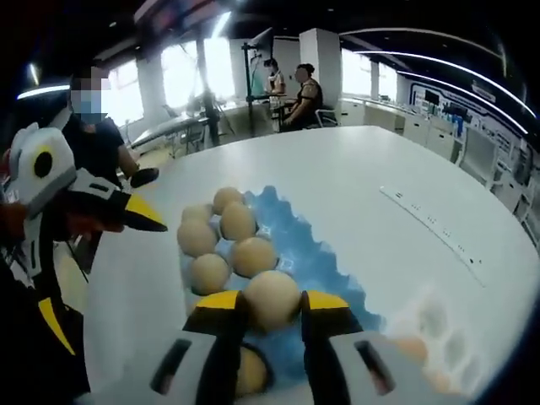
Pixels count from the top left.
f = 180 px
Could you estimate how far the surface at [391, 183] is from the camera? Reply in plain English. The depth is 32 centimetres.
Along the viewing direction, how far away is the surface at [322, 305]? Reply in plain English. About 8 centimetres from the camera.
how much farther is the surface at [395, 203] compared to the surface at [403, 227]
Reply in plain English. Approximately 5 centimetres.
